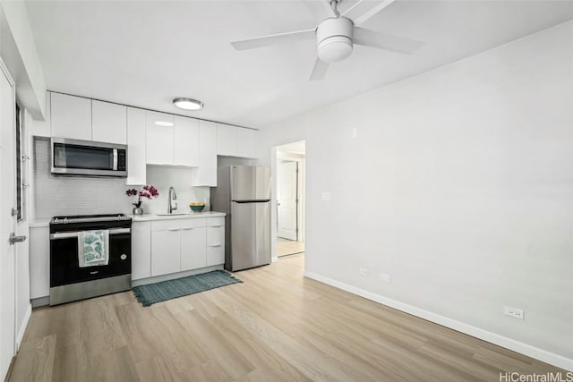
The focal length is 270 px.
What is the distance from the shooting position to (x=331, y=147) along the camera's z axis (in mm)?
3650

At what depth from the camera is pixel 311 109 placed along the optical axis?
390cm

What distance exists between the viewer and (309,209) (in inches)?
158

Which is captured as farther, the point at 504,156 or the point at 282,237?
the point at 282,237

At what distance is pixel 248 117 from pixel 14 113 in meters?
2.73

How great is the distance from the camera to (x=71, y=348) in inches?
85.3

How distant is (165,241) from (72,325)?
1.38 meters

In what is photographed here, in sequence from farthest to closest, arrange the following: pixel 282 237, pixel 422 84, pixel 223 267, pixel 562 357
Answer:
pixel 282 237 > pixel 223 267 > pixel 422 84 > pixel 562 357

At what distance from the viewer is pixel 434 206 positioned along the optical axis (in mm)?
2627

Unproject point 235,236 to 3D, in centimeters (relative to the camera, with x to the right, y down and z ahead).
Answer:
(-81, 73, 429)

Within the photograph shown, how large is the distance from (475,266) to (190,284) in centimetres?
328

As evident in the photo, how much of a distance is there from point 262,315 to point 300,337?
0.55m

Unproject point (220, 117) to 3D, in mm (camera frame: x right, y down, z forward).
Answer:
(-1051, -1172, 4297)

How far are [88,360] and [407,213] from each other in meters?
3.06

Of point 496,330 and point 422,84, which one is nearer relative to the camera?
point 496,330

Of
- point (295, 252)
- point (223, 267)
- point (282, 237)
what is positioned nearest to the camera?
point (223, 267)

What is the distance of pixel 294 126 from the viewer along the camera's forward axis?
14.0 feet

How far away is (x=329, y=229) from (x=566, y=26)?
9.32 feet

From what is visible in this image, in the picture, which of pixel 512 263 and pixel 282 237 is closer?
pixel 512 263

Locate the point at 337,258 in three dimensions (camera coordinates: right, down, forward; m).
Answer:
(0.67, 0.91, 3.58)

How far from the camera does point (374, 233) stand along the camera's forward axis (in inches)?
124

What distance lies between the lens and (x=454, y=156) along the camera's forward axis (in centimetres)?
249

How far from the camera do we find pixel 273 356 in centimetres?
207
